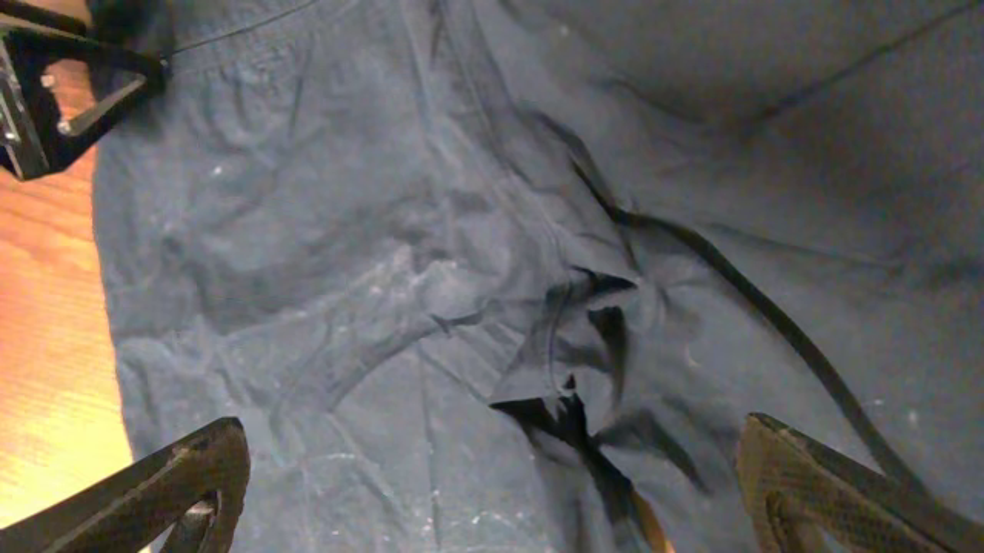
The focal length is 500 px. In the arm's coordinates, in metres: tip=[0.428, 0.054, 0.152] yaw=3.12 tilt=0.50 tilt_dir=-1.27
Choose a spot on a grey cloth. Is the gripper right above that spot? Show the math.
Grey cloth: at (511, 235)
Spot straight below the gripper: (543, 357)
Error right in the image: about -0.017 m
Error up in the image: about 0.063 m
Image right, in the arm's axes = (cos(yaw), sin(yaw)) = (cos(3.12), sin(3.12)) = (-1.000, 0.022)
Image up, in the arm's axes = (-sin(yaw), cos(yaw)) = (-0.022, -1.000)
Move = error right * image right + error up * image up = -0.017 * (-1.000, 0.022) + 0.063 * (-0.022, -1.000) = (0.016, -0.063) m
Target = tip + move = (0.428, 0.054) + (0.016, -0.063) = (0.444, -0.009) m
Distance to move = sqrt(0.016^2 + (-0.063)^2) = 0.065 m
Lined up (within 0.02 m)? 0.065 >= 0.02, so no
